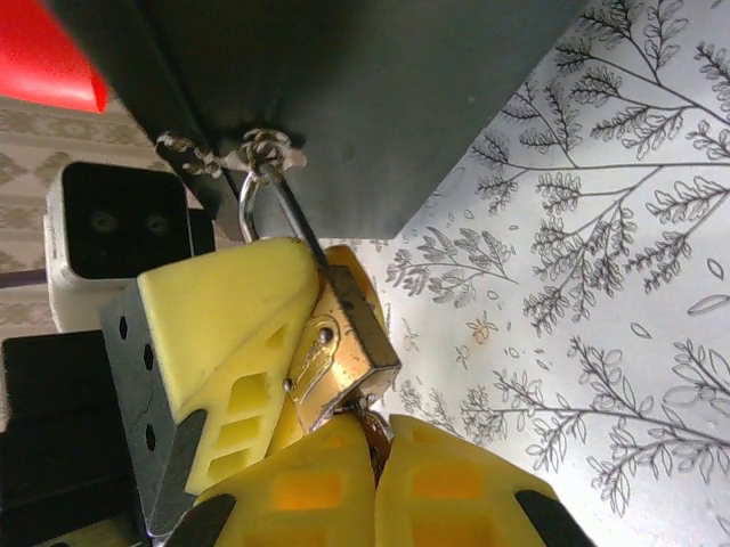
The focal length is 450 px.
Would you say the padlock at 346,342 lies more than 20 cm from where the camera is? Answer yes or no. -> no
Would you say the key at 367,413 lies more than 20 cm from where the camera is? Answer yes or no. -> no
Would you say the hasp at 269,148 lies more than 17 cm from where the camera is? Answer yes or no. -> no
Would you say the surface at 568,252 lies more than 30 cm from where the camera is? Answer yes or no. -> no
